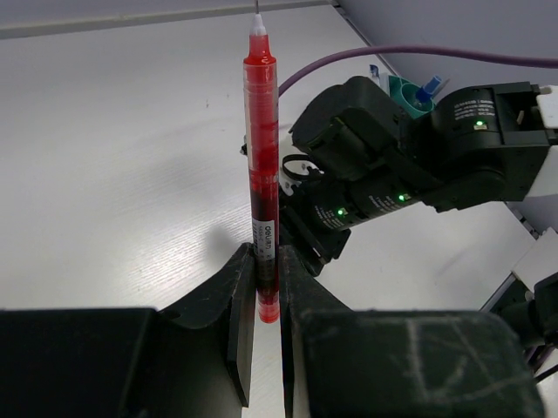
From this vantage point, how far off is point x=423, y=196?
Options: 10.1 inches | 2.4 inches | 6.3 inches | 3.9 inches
10.1 inches
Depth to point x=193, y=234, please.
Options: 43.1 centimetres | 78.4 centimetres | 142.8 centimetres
43.1 centimetres
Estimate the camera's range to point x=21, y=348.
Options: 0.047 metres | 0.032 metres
0.032 metres
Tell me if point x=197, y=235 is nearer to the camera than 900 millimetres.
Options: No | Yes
Yes
